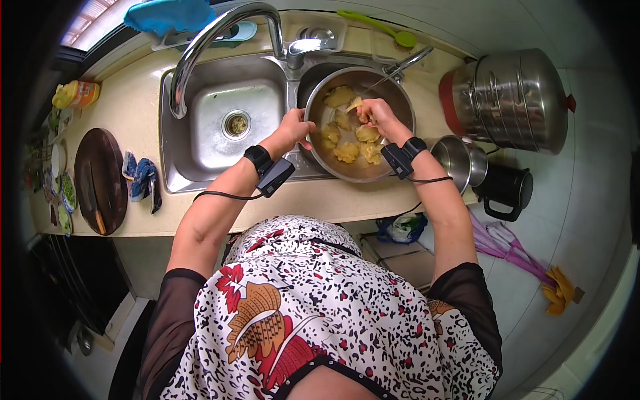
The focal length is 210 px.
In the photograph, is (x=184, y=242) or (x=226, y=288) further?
(x=184, y=242)

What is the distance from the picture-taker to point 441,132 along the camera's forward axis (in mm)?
586

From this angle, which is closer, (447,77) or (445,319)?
(445,319)

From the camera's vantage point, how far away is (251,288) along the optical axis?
191 mm

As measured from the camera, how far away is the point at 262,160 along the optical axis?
34.0 cm

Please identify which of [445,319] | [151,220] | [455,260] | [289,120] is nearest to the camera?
[445,319]

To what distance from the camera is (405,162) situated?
14.72 inches

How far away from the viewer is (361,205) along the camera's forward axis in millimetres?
602

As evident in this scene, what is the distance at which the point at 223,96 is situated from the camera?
23.04 inches

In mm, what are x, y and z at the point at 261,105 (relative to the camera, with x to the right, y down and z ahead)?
(-247, -323, 629)

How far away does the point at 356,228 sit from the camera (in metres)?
1.56

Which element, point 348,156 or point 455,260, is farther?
point 348,156

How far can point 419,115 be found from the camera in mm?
557

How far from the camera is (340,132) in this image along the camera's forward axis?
0.52 meters

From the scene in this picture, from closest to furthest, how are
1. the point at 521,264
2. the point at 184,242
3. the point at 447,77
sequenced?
the point at 184,242, the point at 447,77, the point at 521,264

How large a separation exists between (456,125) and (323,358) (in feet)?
2.18

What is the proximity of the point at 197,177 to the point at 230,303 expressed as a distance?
0.55m

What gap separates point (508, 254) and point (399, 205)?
589mm

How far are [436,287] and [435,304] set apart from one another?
6.5cm

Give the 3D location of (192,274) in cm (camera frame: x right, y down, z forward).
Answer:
(-17.6, 9.6, 20.0)

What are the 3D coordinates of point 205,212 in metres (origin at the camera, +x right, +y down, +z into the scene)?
(-0.193, 0.022, 0.268)

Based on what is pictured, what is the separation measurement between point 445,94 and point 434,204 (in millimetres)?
402

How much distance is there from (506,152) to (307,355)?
3.299 feet
